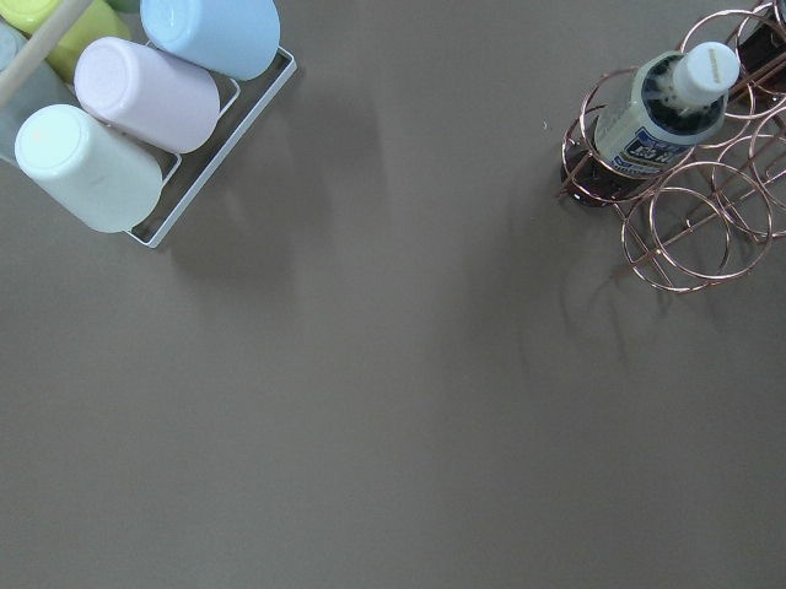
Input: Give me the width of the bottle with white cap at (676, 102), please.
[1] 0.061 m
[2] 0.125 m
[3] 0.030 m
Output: [1]
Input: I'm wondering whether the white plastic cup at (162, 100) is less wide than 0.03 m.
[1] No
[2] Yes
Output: [1]
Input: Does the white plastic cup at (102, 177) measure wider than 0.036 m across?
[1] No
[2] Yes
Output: [2]
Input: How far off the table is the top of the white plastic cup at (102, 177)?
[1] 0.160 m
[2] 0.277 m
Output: [1]
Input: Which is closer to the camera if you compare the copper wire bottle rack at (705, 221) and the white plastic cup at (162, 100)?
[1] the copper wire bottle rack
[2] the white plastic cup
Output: [2]
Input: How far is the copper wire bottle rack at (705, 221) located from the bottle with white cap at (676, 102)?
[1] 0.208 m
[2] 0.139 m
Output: [1]
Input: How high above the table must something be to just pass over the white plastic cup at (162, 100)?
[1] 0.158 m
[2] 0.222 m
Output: [1]
